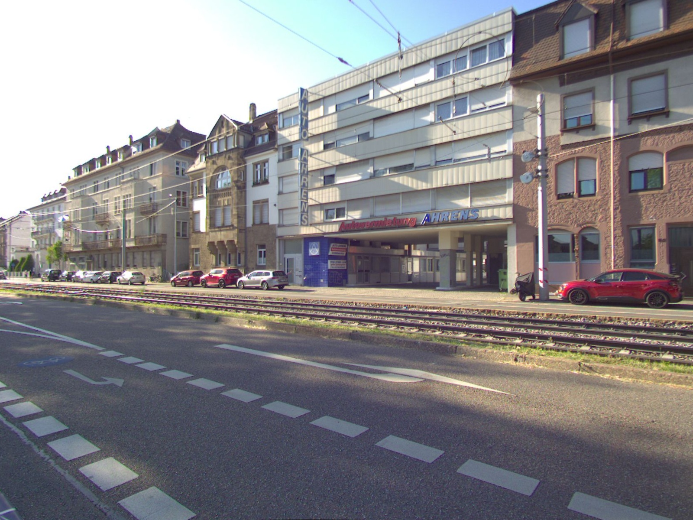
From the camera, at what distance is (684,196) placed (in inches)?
824

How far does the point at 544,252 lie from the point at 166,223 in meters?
42.7

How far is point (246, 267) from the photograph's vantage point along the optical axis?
3990 cm

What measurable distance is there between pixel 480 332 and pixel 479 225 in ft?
55.2

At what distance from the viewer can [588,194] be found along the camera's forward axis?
92.7 feet

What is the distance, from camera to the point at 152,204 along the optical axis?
168 ft

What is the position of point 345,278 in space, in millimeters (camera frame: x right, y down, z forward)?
(-124, 1504, 35842)

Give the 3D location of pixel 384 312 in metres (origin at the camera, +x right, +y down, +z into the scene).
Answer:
(1.37, 1.83, 15.79)

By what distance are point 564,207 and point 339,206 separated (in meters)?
15.4

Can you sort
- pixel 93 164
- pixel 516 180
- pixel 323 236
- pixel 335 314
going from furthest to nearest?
pixel 93 164, pixel 323 236, pixel 516 180, pixel 335 314

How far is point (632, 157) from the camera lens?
22.2 metres

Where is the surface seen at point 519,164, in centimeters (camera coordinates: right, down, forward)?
(974, -528, 2523)

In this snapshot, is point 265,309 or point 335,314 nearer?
point 335,314

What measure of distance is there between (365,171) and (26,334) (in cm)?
2565

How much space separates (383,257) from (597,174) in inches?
784

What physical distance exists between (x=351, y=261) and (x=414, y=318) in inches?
909

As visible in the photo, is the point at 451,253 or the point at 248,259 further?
the point at 248,259

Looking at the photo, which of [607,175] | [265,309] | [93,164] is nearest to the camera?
[265,309]

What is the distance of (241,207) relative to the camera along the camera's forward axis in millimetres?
39844

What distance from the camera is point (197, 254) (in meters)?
45.4

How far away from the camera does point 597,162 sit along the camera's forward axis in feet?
75.6

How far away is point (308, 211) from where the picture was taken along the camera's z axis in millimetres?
35202

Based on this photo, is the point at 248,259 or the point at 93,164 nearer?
the point at 248,259
